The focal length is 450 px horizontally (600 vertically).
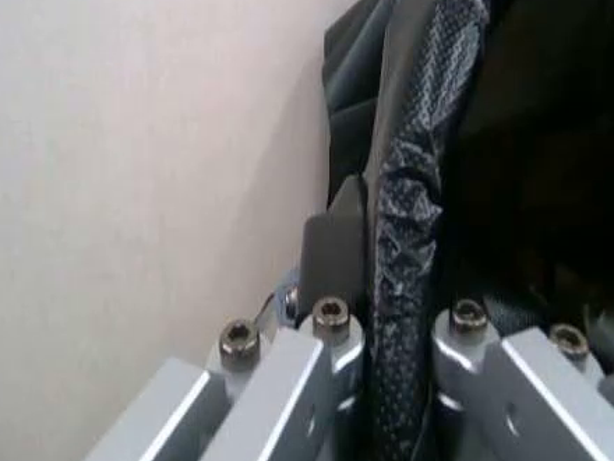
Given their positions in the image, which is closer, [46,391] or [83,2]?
[83,2]

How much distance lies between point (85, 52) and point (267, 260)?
0.195 m

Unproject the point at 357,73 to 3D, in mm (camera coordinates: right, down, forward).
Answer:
(38, -85, 324)

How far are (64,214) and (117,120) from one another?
7.6cm

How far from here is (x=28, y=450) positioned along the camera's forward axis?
1.447ft

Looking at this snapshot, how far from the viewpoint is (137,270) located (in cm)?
41.0

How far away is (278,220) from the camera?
41.5cm

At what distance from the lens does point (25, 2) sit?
34.1 centimetres

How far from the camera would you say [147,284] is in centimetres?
41.5

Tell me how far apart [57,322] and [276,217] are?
20.4cm

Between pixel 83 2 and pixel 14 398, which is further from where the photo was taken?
pixel 14 398

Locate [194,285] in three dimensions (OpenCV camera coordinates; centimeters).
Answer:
(-10.1, 3.7, 42.1)

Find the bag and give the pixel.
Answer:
[402,217]

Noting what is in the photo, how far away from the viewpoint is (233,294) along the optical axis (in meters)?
0.427

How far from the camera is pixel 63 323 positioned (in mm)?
414

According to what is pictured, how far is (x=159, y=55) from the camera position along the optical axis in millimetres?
364

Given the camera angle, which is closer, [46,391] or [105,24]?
[105,24]

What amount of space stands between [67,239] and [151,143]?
9.5cm
